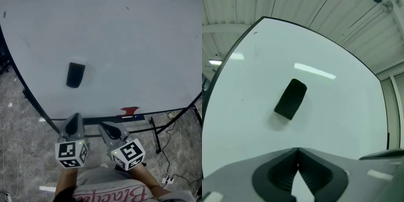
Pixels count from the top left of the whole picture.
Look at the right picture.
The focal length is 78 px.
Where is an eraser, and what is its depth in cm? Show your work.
Position in the image: (291, 99)
Opposite edges: (283, 94), (301, 104)
Apparent size = √((301 - 283)² + (104 - 94)²) = 21 px
Actual size ≈ 5.1 cm
Depth = focal length × actual size / apparent size = 78 × 5.1 / 21 = 18.9 cm
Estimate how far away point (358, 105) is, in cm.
31.4
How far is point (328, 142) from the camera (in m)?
0.225
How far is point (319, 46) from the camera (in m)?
0.277
